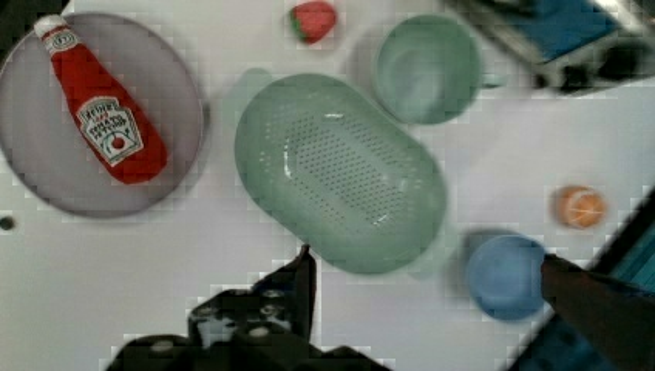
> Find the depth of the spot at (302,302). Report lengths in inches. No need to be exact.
~5 inches
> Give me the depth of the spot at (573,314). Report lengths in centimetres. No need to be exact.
~15 centimetres
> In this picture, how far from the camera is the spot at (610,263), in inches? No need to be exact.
~24 inches
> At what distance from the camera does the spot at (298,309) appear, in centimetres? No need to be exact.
~12 centimetres
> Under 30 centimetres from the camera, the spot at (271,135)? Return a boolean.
false
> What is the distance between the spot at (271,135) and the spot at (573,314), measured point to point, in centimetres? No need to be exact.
~41 centimetres
